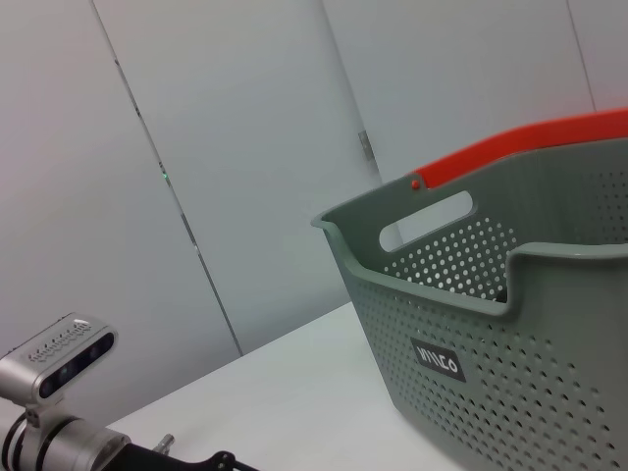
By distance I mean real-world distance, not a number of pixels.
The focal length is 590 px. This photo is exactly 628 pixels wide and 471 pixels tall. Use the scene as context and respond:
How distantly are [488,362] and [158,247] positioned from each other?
598 millimetres

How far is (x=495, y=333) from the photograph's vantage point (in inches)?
12.70

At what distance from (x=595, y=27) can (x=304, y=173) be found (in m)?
0.457

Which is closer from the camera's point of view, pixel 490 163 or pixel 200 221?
pixel 490 163

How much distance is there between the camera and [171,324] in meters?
0.865

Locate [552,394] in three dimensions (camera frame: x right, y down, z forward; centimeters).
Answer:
(11.8, 8.0, 30.5)

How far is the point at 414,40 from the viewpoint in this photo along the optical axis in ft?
2.389

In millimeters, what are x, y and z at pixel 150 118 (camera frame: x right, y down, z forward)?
(-230, -164, 811)

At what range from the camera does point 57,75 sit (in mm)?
770

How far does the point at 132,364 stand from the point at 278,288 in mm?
234

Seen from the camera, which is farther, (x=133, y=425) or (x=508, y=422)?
(x=133, y=425)

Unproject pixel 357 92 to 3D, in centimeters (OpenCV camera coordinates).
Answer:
(5.5, -21.4, 87.3)

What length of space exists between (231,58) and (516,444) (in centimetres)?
64.8

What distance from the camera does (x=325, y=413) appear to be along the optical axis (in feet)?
2.001

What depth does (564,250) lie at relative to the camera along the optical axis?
24.7 centimetres

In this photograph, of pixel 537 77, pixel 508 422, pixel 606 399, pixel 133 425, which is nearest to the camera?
pixel 606 399

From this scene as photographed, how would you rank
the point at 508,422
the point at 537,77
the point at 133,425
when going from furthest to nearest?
the point at 133,425, the point at 537,77, the point at 508,422

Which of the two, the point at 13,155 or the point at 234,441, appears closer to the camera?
the point at 234,441

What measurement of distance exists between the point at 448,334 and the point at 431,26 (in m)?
0.449

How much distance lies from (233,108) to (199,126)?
5.3 cm

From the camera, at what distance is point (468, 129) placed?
70.9cm

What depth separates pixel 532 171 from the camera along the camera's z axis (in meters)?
0.593

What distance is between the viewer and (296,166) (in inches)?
34.69
